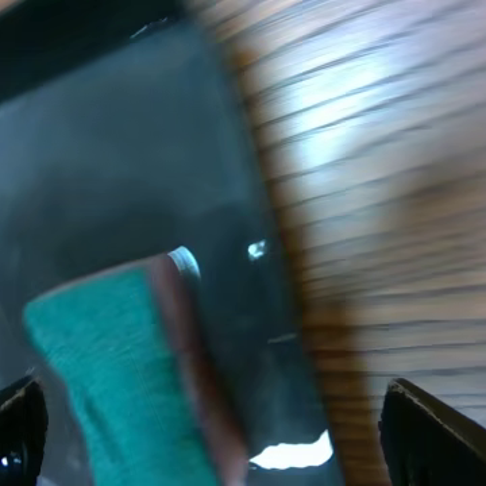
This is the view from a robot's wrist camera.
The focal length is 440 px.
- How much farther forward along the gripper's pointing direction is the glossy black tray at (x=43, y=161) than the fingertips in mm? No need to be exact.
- 107 millimetres ahead.
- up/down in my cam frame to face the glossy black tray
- The gripper should go up.
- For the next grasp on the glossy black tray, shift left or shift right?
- Left.
